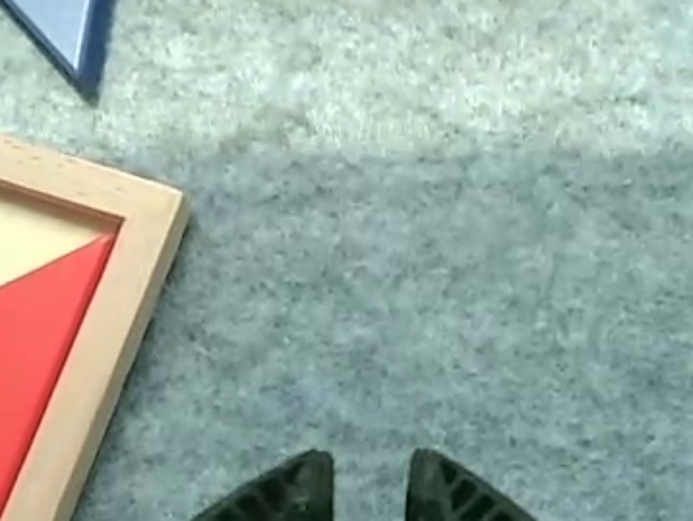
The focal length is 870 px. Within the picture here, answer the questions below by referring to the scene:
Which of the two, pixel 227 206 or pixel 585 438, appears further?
pixel 227 206

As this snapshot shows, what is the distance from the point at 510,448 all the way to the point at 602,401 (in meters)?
0.021

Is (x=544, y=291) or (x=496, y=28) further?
(x=496, y=28)

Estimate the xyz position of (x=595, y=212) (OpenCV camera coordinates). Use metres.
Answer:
(0.053, -0.010, 0.184)

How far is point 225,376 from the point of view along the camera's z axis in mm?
179

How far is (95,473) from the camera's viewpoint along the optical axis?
0.175 meters

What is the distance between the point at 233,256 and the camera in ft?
0.615

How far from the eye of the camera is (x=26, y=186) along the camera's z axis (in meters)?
0.187

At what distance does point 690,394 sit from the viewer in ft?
0.559

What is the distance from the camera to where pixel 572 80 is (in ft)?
0.639

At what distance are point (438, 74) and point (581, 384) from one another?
76mm

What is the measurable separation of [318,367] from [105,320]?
0.142 ft

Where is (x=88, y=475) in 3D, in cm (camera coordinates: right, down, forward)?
(-5.1, 4.3, 17.5)

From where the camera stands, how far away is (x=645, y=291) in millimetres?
178

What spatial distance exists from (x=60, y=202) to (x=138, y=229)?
0.018 metres

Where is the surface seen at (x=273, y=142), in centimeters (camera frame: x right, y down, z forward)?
(-1.6, -2.6, 19.5)

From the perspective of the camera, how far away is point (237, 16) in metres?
0.206

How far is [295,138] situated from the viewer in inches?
7.69

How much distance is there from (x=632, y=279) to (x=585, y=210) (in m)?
0.018

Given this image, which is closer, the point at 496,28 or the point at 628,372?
the point at 628,372

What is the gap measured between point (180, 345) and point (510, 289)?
0.228ft
